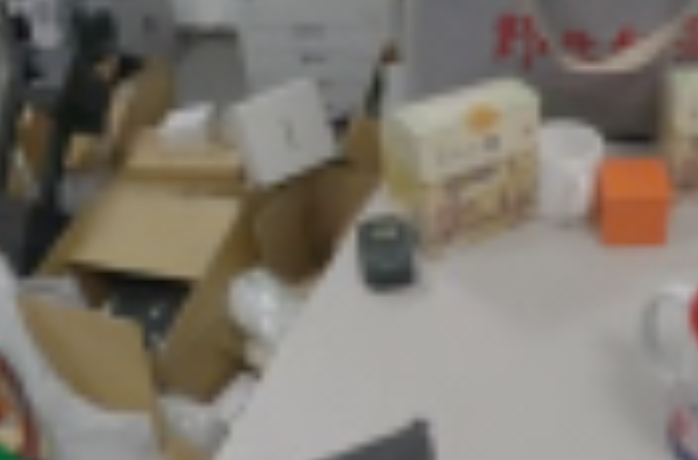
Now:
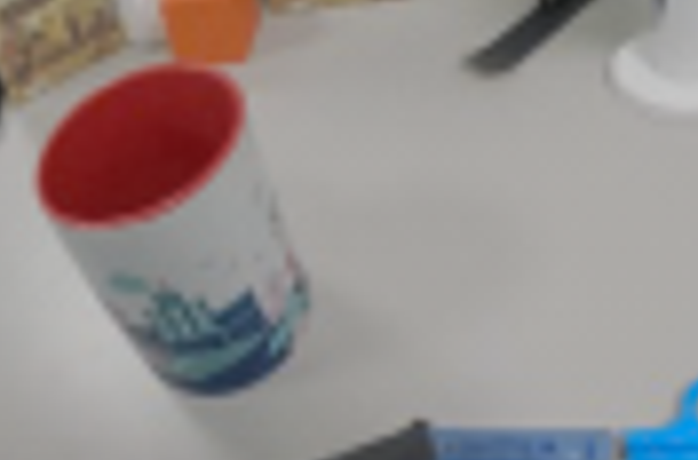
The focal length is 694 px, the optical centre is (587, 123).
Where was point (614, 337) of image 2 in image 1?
out of view
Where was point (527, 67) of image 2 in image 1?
out of view
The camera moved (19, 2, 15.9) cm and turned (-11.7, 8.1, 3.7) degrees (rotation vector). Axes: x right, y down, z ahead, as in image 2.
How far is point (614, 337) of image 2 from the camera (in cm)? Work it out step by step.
Same point in image 1: out of view, so can't triangulate
Estimated depth ≈ 25.2 cm
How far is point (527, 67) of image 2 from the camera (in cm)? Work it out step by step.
Same point in image 1: out of view, so can't triangulate
Estimated depth ≈ 38.4 cm
